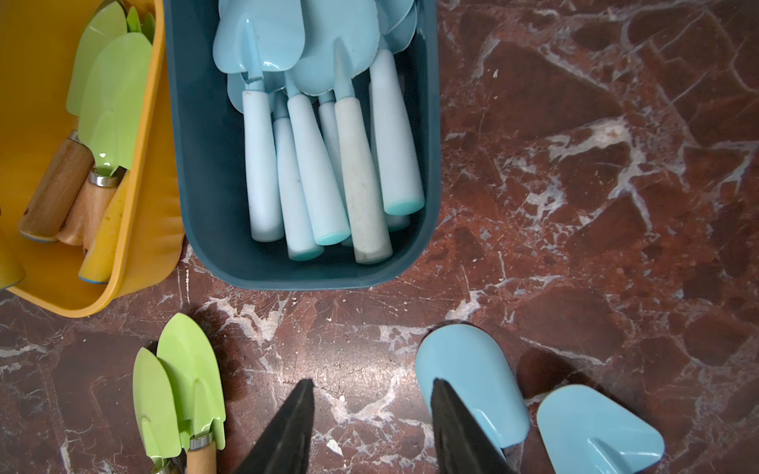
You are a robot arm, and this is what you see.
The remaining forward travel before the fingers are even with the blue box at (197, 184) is 116 mm.
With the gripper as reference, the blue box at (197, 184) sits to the left.
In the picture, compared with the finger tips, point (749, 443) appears lower.
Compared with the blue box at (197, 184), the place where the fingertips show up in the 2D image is lower.
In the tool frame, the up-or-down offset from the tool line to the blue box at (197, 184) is 37 mm up.
